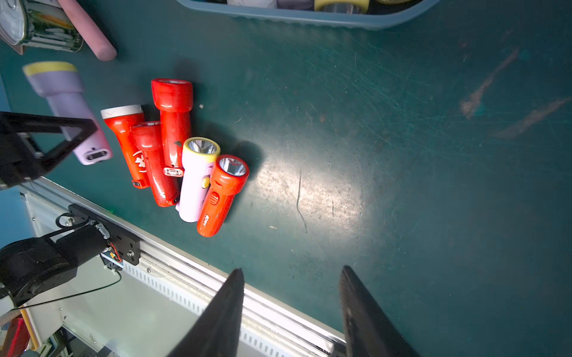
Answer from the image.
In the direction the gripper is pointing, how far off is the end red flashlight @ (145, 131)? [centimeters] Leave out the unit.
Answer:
19.7
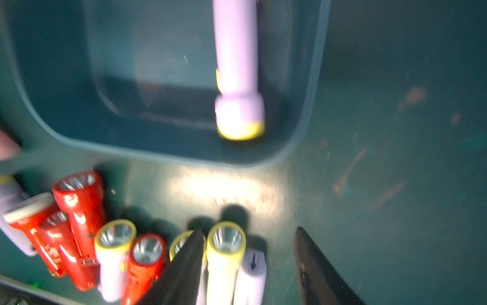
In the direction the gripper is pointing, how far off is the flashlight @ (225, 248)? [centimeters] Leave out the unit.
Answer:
6.7
